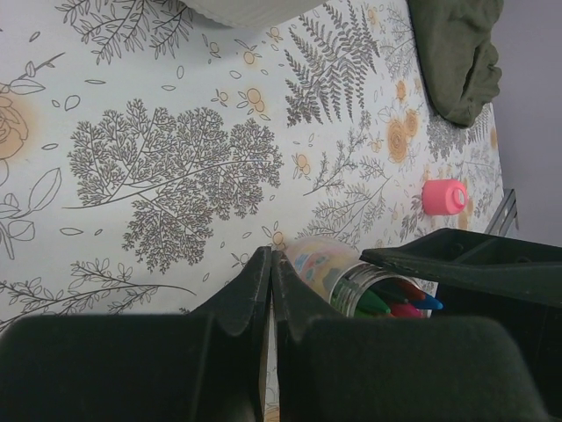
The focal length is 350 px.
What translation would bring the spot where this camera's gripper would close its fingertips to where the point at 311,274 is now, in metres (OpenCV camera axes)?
(0.021, 0.014, 0.031)

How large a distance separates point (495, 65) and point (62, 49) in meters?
0.68

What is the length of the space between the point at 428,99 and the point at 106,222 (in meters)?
0.39

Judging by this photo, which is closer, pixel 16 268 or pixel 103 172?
pixel 16 268

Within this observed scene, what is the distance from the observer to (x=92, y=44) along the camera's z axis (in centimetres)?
15.6

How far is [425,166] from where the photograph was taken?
1.338 ft

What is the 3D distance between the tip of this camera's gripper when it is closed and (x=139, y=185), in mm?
77

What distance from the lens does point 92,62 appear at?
157mm

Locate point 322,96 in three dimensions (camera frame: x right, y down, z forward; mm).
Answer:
(38, -93, 272)

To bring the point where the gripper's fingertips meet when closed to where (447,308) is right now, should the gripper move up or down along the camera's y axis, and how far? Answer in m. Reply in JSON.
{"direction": "down", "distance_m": 0.034}

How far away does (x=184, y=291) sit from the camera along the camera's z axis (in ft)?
0.62

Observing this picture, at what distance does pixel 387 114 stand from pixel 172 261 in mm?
263

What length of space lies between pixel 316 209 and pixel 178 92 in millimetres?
133

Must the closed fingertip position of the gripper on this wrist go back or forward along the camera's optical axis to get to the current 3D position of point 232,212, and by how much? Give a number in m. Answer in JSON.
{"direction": "forward", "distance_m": 0.062}

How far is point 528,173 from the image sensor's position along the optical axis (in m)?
0.65

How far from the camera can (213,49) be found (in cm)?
20.2

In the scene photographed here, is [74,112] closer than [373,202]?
Yes

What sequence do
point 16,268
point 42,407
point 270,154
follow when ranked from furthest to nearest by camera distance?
point 270,154 → point 16,268 → point 42,407

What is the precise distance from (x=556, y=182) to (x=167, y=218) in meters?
0.74

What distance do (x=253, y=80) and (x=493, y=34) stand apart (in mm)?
568

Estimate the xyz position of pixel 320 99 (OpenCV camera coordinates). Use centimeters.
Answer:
(3.6, -9.0, 27.0)

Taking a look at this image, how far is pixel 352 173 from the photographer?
30.2cm

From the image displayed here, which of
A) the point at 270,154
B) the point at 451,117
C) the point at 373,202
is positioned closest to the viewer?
the point at 270,154

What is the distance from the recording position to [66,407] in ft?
0.09

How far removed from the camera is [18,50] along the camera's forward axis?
13.8cm

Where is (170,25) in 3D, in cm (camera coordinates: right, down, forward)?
(-5.5, -10.1, 18.3)

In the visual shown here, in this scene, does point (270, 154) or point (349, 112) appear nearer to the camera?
point (270, 154)
